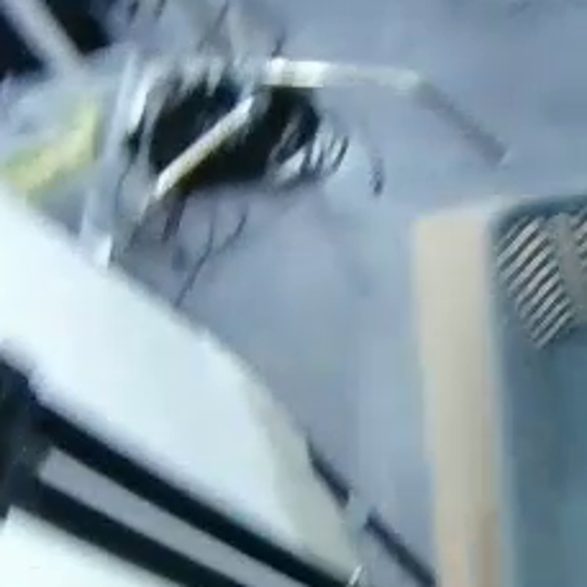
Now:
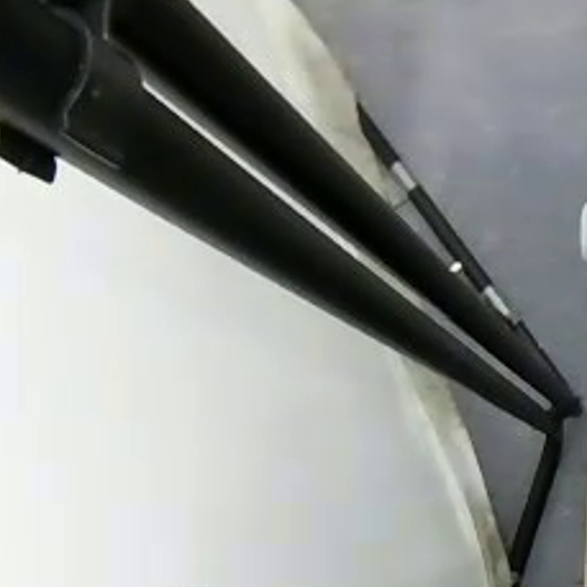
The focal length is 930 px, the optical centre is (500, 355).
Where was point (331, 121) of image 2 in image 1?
[282, 467]
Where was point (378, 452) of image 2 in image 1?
out of view
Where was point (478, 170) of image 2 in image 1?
[425, 499]
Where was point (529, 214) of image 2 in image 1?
hidden
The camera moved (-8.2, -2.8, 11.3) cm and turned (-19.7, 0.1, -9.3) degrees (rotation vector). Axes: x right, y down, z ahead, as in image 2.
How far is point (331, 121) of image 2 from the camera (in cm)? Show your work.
In image 1: (282, 467)
Lens distortion: too large to triangulate
Depth ~ 133.4 cm
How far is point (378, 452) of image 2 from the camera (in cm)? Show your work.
In image 1: out of view, so can't triangulate
Depth ~ 93.0 cm
